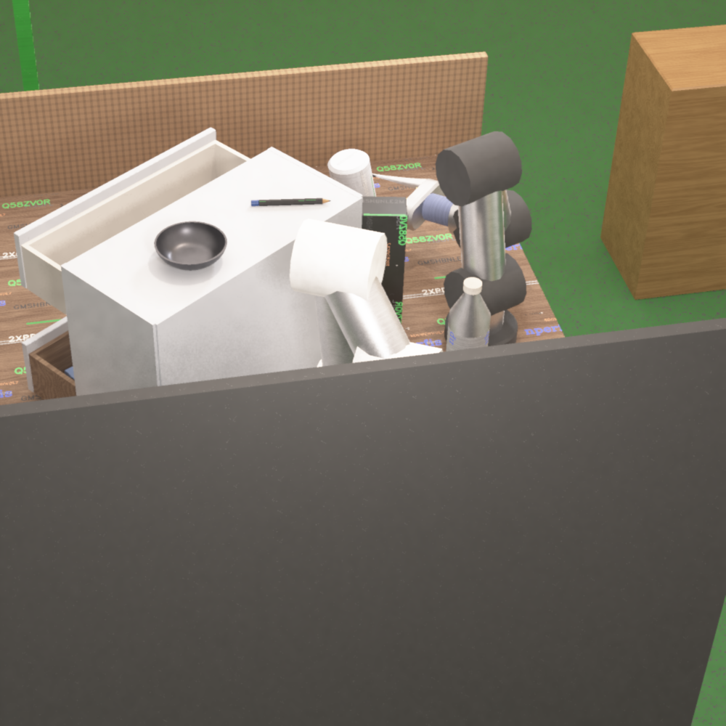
Let me know the depth of the pencil at (289,202).
=> 2.47 m
Report the depth value at the bowl at (190,245).
=> 2.38 m
Estimate depth: the spot at (533,214).
=> 4.35 m
Determine whether the spot at (114,394) is positioned farther from the camera than the spot at (50,390). Write 1 for yes and 0 for no.
=> 0
Which one is more in the foreground, the spot at (96,182) or the spot at (263,365)?
=> The spot at (263,365)
